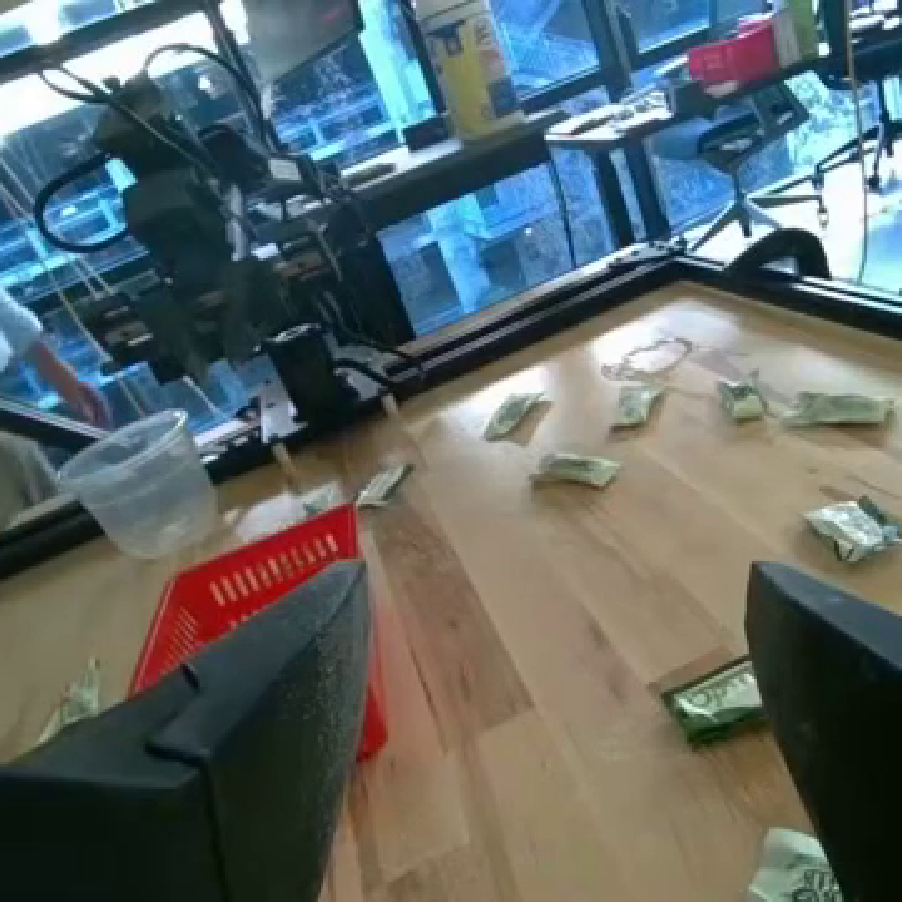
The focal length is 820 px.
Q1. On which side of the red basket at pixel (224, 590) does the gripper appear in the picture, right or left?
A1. right

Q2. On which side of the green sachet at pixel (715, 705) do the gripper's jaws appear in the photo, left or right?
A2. left

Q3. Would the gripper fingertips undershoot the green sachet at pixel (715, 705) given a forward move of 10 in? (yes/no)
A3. no

